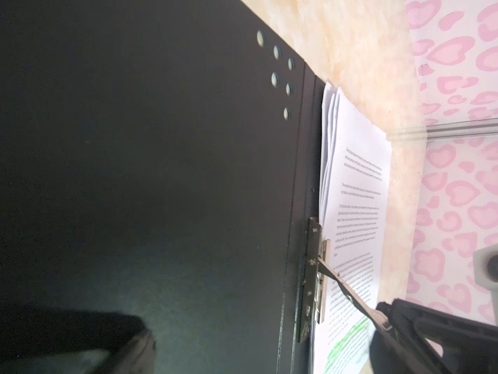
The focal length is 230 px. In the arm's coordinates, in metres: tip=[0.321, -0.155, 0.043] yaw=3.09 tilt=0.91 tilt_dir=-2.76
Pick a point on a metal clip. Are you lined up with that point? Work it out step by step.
Metal clip: at (314, 276)
Where the gripper would land if it went straight down: (203, 311)
Gap right in the image ≈ 0.103 m
Gap up in the image ≈ -0.013 m, after correcting for the viewing angle (in raw pixels, the point is above the landing spot)
Image right, in the arm's axes = (cos(yaw), sin(yaw)) = (cos(3.09), sin(3.09)) = (-0.999, 0.052)
Image up, in the arm's axes = (-sin(yaw), cos(yaw)) = (-0.052, -0.999)
Move = gap right * image right + gap up * image up = 0.103 * (-0.999, 0.052) + (-0.013) * (-0.052, -0.999) = (-0.102, 0.018) m
New position = tip + move = (0.321, -0.155) + (-0.102, 0.018) = (0.219, -0.137) m
Distance to move = sqrt((-0.102)^2 + 0.018^2) = 0.104 m
Lined up (within 0.02 m)? 0.104 >= 0.02, so no
